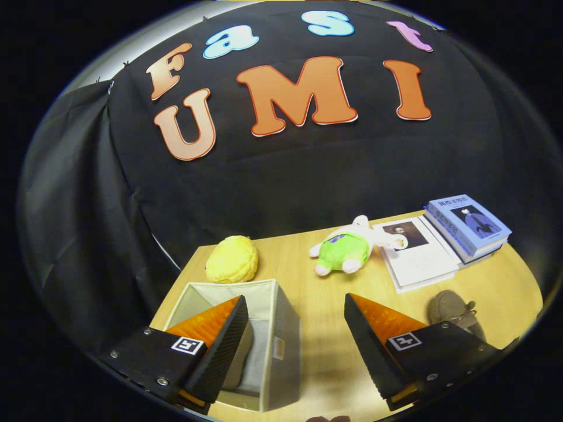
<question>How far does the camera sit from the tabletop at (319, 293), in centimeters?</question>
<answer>About 41.2 centimeters</answer>
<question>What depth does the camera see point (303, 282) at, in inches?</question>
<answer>About 18.2 inches</answer>
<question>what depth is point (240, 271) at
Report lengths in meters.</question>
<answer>About 0.489 meters</answer>
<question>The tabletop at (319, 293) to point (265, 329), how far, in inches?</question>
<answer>About 6.4 inches</answer>
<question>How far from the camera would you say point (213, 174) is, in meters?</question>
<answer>About 0.725 meters</answer>
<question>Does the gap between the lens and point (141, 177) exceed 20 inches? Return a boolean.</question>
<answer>True</answer>
